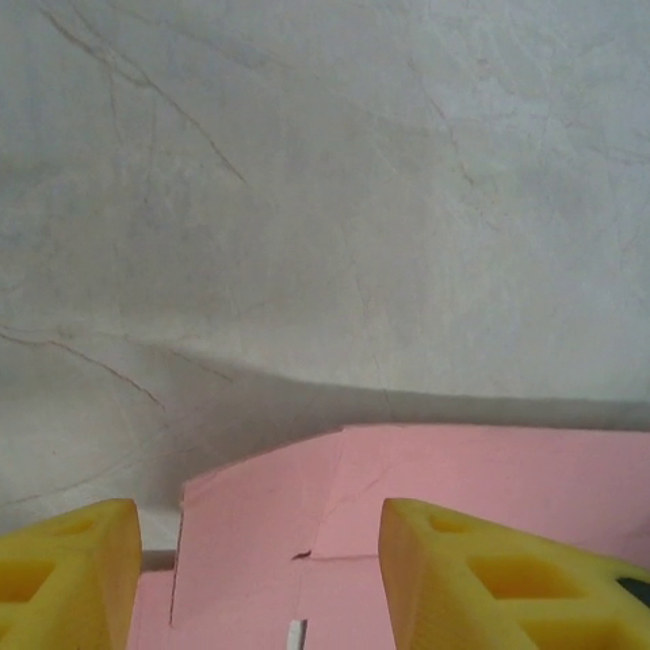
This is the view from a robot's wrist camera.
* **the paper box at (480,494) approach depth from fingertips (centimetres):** 4.7
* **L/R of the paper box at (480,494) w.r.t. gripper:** right
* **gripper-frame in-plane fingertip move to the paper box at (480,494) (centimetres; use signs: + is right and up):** [6.4, -3.7]
